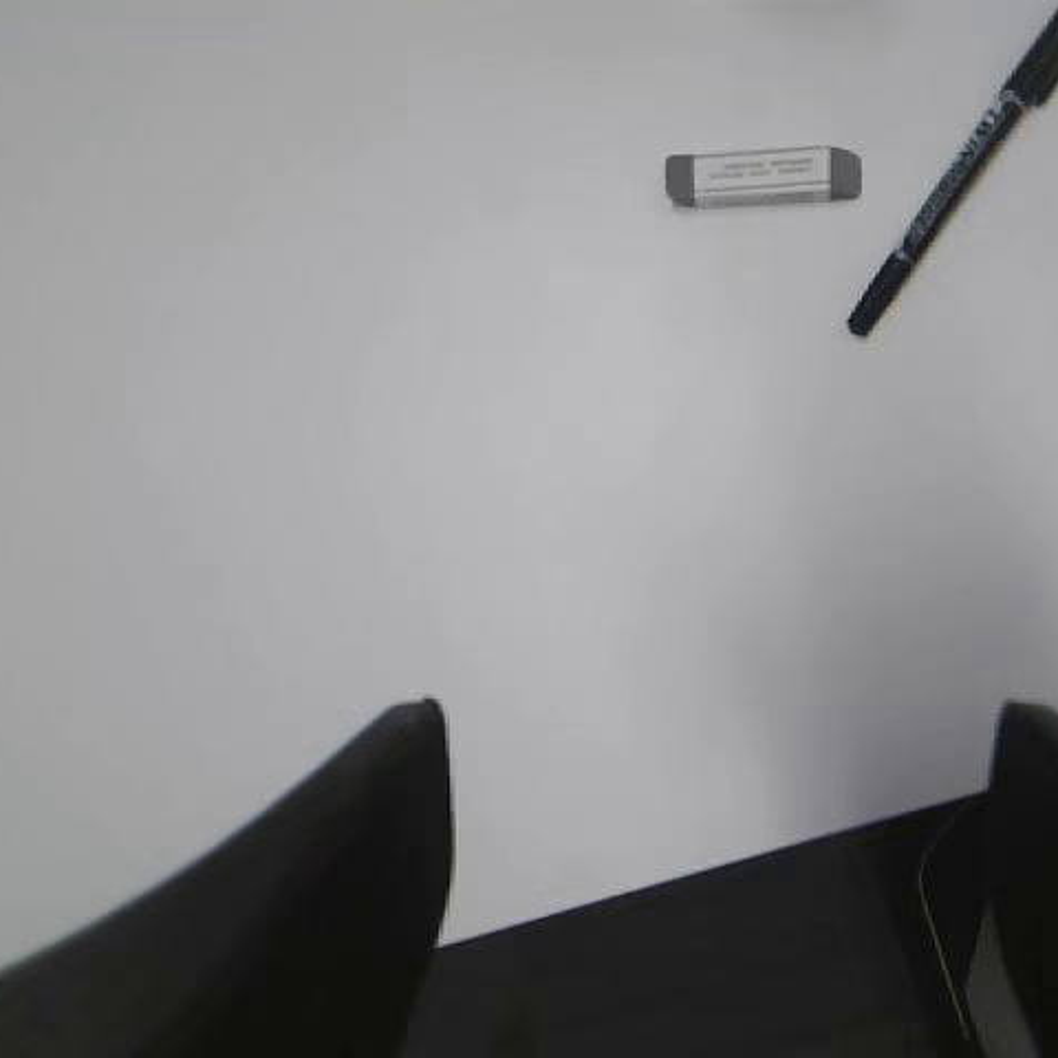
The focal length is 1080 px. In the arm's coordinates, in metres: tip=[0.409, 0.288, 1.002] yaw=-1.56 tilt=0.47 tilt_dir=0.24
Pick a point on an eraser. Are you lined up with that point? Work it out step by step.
Eraser: pixel (794, 175)
Spot straight below the gripper: (782, 663)
Gap right in the image ≈ 0.004 m
Gap up in the image ≈ 0.161 m
Image right, in the arm's axes = (cos(yaw), sin(yaw)) = (cos(-1.56), sin(-1.56)) = (0.011, -1.000)
Image up, in the arm's axes = (-sin(yaw), cos(yaw)) = (1.000, 0.011)
Move = gap right × image right + gap up × image up = 0.004 × (0.011, -1.000) + 0.161 × (1.000, 0.011) = (0.161, -0.002) m
New position = tip + move = (0.409, 0.288) + (0.161, -0.002) = (0.570, 0.286) m
Length of the move = √(0.161² + (-0.002)²) = 0.161 m
Lined up (within 0.02 m)? 0.161 ≥ 0.02, so no
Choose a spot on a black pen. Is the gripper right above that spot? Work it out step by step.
Black pen: pixel (1054, 49)
Spot straight below the gripper: (782, 663)
Gap right in the image ≈ 0.087 m
Gap up in the image ≈ 0.200 m
Image right, in the arm's axes = (cos(yaw), sin(yaw)) = (cos(-1.56), sin(-1.56)) = (0.011, -1.000)
Image up, in the arm's axes = (-sin(yaw), cos(yaw)) = (1.000, 0.011)
Move = gap right × image right + gap up × image up = 0.087 × (0.011, -1.000) + 0.200 × (1.000, 0.011) = (0.201, -0.085) m
New position = tip + move = (0.409, 0.288) + (0.201, -0.085) = (0.610, 0.203) m
Length of the move = √(0.201² + (-0.085)²) = 0.218 m
Lined up (within 0.02 m)? 0.218 ≥ 0.02, so no
